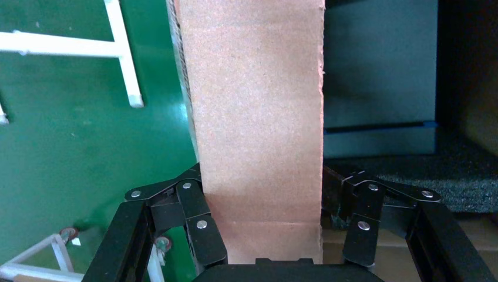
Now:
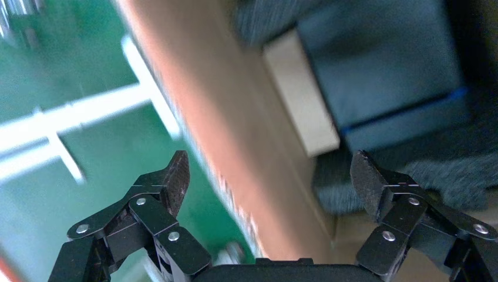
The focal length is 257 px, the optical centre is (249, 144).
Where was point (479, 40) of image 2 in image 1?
[456, 84]
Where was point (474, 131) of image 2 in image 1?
[437, 161]
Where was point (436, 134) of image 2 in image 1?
[403, 156]
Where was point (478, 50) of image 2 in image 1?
[453, 92]
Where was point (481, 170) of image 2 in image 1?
[439, 193]
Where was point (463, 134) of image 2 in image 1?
[427, 161]
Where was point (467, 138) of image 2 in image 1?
[430, 165]
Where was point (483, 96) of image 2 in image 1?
[445, 135]
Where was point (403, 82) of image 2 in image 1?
[387, 100]
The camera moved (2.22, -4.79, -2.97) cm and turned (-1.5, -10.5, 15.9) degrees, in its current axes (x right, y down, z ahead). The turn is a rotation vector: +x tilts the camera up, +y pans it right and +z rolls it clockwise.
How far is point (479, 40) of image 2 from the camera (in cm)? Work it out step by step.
Match in image 1: (456, 84)
Lens distortion: small
Corrected for the turn = (456, 84) rotated by (1.5, 10.5, -15.9) degrees = (518, -8)
Shift in y = -8 - 40 = -48 px
Pixels from centre = -8 - 144 = -152 px
Depth = (focal length * move down - pixels from centre * move ahead) / shift = (257 * (-4.79) - (-152) * (-2.97)) / (-48) = (-1231.03 - 451.44) / (-48) = -1682.47 / (-48) = 35.1 cm
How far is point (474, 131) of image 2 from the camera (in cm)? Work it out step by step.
Match in image 1: (437, 161)
Lens distortion: small
Corrected for the turn = (437, 161) rotated by (1.5, 10.5, -15.9) degrees = (517, 88)
Shift in x = 517 - 474 = 43 px
Pixels from centre = 517 - 249 = 268 px
Depth = (focal length * move right - pixels from centre * move ahead) / shift = (257 * 2.22 - 268 * (-2.97)) / 43 = (570.54 - (-795.96)) / 43 = 1366.5 / 43 = 31.8 cm
